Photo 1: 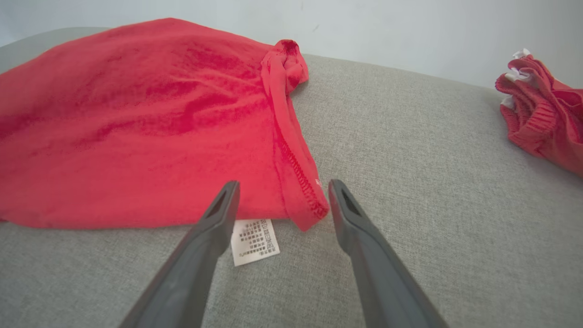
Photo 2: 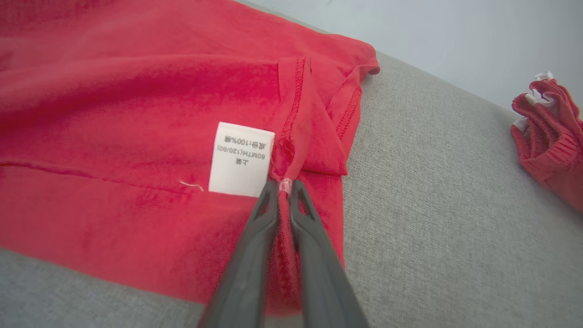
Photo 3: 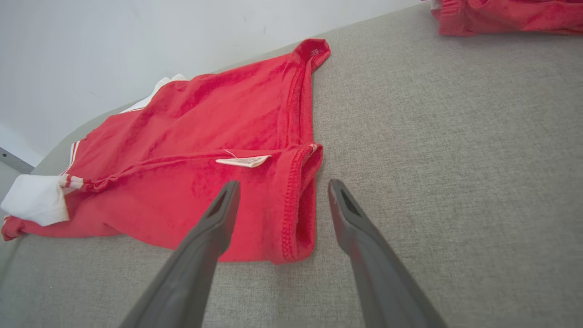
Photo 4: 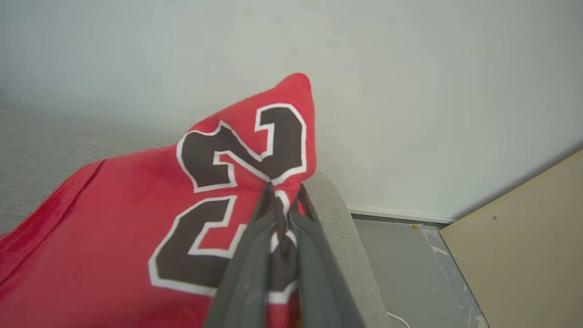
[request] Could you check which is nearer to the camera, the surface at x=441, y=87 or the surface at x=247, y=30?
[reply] The surface at x=247, y=30.
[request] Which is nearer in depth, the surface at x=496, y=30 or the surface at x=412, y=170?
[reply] The surface at x=496, y=30.
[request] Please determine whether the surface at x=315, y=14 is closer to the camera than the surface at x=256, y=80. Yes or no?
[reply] Yes.
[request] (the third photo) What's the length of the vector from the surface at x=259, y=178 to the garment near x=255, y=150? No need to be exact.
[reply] Approximately 3 cm.
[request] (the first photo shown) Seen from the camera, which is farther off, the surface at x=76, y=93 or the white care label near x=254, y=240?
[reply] The surface at x=76, y=93.
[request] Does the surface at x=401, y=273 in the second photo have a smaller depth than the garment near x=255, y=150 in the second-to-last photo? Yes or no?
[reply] Yes.
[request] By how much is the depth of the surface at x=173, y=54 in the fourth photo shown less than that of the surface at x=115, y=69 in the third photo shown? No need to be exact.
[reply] 28 cm.
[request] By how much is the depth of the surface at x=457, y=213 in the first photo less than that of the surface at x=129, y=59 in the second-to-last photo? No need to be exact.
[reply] 42 cm.
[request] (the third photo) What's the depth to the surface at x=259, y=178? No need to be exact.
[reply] Approximately 18 cm.
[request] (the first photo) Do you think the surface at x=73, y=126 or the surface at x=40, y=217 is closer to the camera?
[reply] The surface at x=40, y=217.
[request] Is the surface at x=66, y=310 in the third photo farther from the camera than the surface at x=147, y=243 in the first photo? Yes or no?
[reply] Yes.
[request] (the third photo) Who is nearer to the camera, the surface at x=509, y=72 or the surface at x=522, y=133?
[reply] The surface at x=522, y=133.
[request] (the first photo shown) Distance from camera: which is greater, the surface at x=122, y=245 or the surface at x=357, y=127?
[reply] The surface at x=357, y=127.
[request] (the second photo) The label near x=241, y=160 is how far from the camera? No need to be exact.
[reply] Approximately 10 cm.
